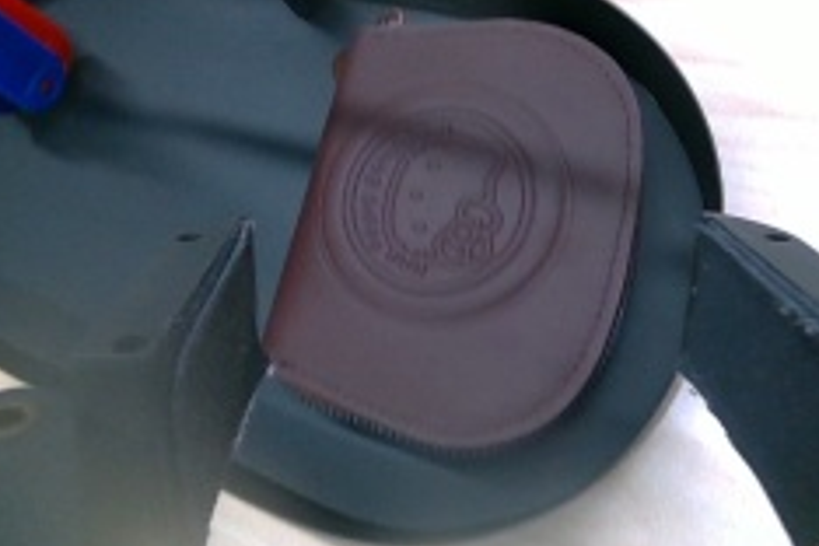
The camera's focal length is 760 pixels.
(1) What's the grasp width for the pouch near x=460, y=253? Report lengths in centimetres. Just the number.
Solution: 8.2
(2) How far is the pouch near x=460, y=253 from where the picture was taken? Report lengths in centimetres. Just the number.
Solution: 18.4
